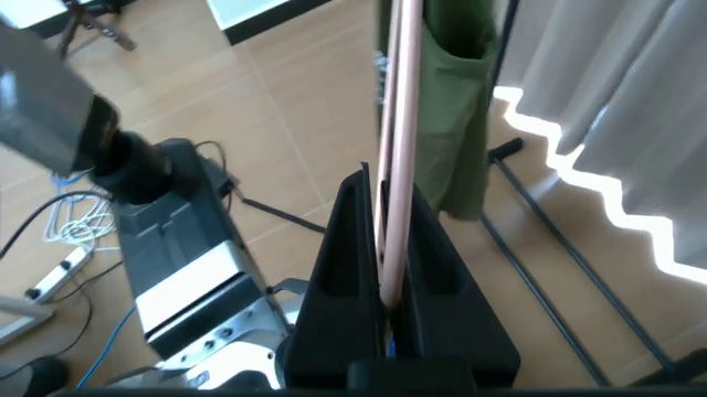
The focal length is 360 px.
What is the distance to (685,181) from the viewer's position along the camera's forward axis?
2.751 ft

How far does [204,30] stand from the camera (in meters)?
1.869

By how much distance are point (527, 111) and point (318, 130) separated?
73.9cm

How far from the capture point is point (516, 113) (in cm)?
119.5

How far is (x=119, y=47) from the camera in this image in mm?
1999

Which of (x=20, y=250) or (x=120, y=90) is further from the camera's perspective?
(x=120, y=90)

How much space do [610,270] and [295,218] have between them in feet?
3.099

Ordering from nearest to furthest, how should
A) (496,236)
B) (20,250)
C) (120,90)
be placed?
(496,236)
(20,250)
(120,90)

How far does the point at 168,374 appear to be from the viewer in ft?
1.311

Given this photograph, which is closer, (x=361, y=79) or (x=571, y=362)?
(x=571, y=362)

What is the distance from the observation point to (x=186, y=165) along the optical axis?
0.506 meters

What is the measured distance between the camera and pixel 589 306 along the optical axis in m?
0.936

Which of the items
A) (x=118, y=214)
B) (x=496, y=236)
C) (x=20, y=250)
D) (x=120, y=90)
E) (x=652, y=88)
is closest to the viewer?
(x=118, y=214)

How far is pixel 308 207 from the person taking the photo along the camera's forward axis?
1.259 meters

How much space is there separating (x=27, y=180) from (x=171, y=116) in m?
0.718

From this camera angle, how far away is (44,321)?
1237mm

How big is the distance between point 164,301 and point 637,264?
1126 millimetres

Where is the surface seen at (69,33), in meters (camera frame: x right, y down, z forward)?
(-1.648, -0.965, 2.054)

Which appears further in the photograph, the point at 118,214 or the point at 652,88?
the point at 652,88

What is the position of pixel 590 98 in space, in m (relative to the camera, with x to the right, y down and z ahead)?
(0.633, -0.267, 0.942)

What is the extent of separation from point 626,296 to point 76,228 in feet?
6.179

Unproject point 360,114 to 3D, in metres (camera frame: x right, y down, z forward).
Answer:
(0.034, -0.328, 1.381)

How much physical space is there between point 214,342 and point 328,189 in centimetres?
88.3
